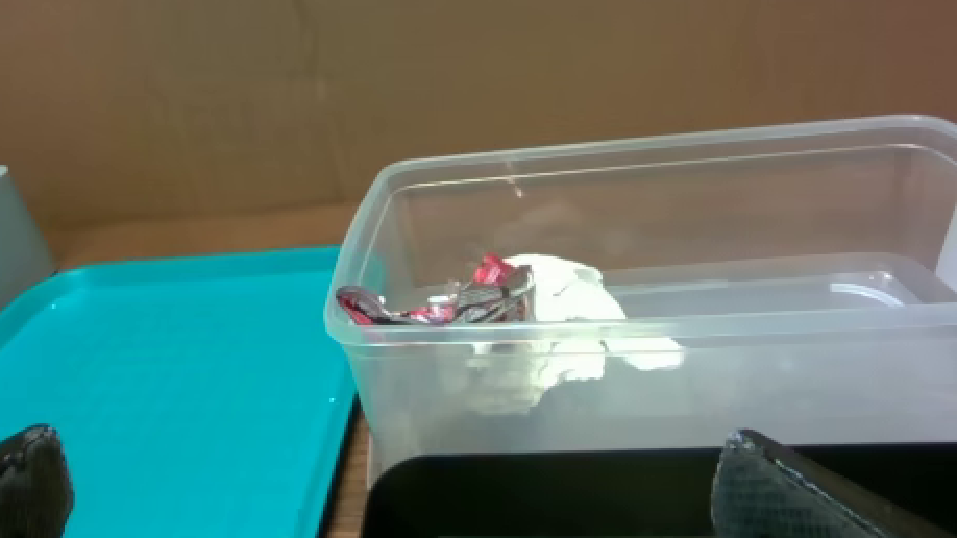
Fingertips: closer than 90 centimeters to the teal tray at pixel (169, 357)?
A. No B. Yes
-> B
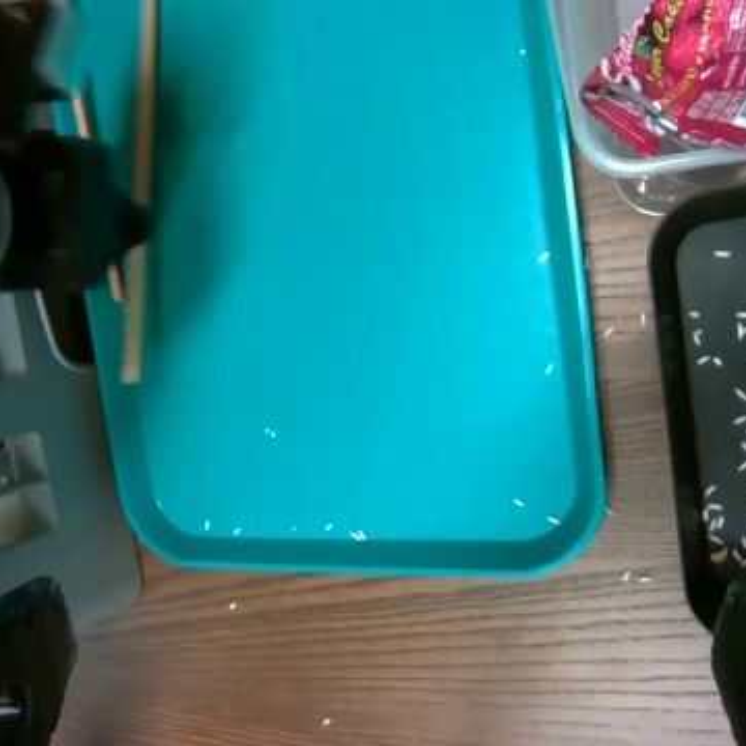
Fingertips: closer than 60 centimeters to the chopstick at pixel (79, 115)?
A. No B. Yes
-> B
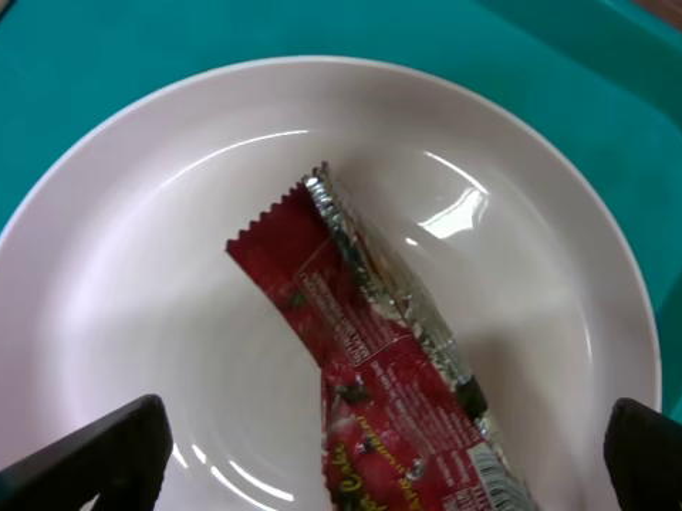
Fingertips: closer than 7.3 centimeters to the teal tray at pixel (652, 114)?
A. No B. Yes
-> A
